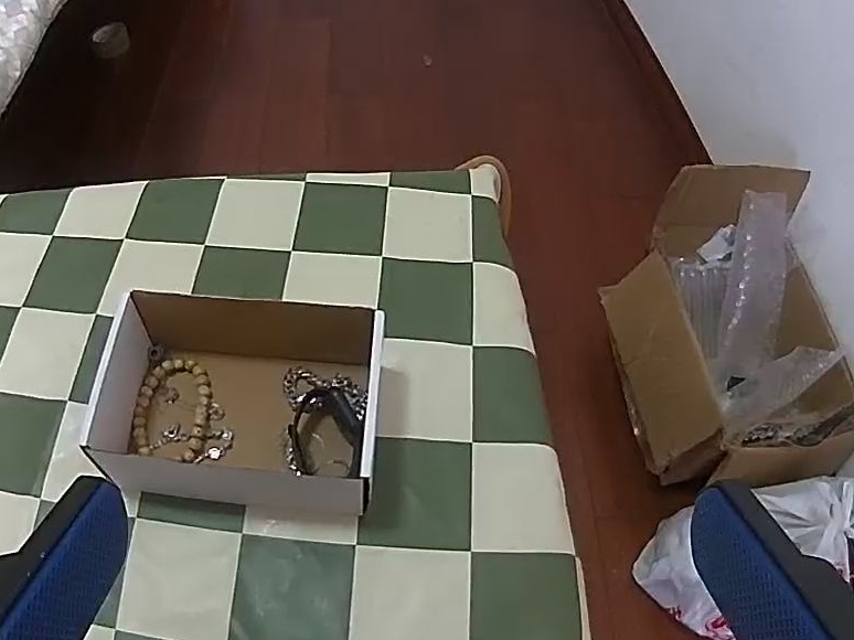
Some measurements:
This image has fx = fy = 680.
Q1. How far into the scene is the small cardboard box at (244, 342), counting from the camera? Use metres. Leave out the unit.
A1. 0.488

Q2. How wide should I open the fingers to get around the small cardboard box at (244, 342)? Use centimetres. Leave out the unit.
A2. 13.8

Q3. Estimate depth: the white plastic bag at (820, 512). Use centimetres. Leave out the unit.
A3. 68.1

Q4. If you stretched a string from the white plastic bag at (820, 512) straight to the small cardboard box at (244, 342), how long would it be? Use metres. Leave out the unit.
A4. 0.686

